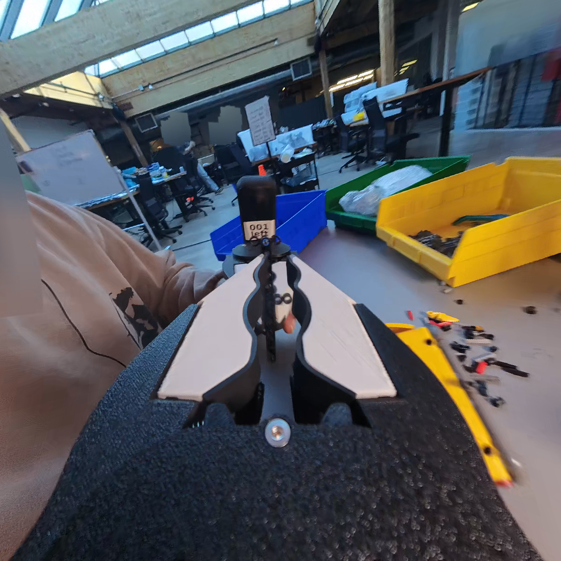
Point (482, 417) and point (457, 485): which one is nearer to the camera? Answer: Point (457, 485)
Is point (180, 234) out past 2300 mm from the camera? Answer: Yes
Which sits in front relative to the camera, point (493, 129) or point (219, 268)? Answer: Point (219, 268)
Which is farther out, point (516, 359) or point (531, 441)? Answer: Point (516, 359)
